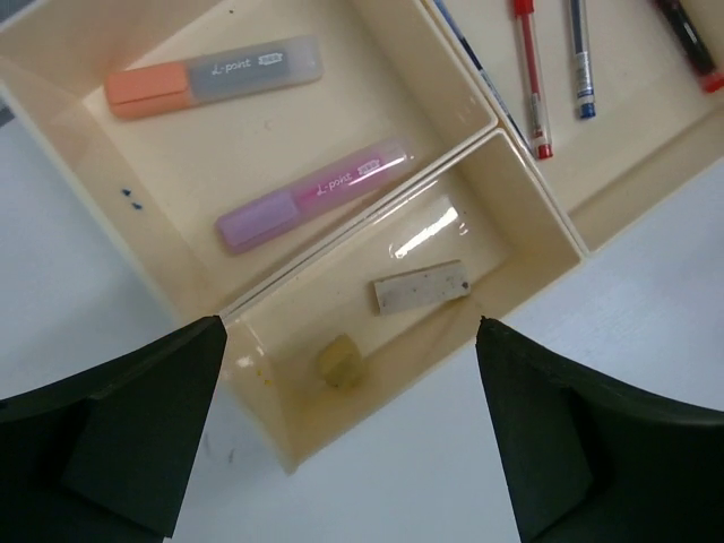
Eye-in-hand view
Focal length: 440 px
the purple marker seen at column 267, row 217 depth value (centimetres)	24
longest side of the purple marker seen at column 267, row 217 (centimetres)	11
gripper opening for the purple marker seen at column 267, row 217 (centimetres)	2
